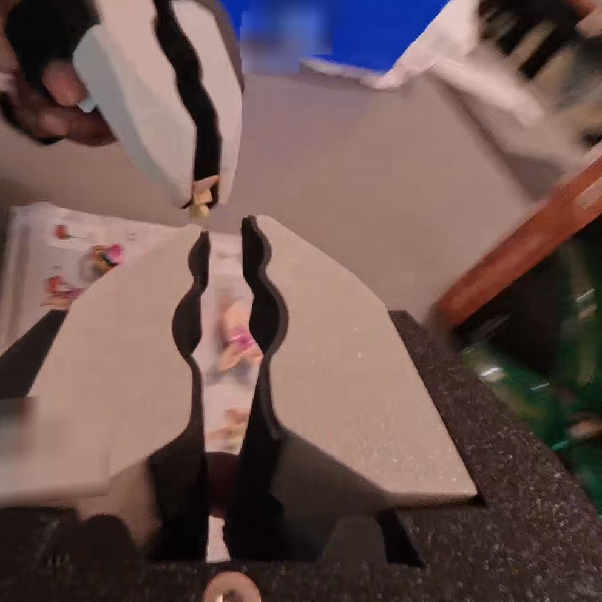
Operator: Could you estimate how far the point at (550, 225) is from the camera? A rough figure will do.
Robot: Around 29 cm.
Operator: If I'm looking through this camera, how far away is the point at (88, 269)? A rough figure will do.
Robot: The point at (88, 269) sits about 24 cm away.
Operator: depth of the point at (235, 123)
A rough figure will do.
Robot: Its depth is about 17 cm.
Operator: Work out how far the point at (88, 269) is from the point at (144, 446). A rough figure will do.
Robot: About 20 cm apart.
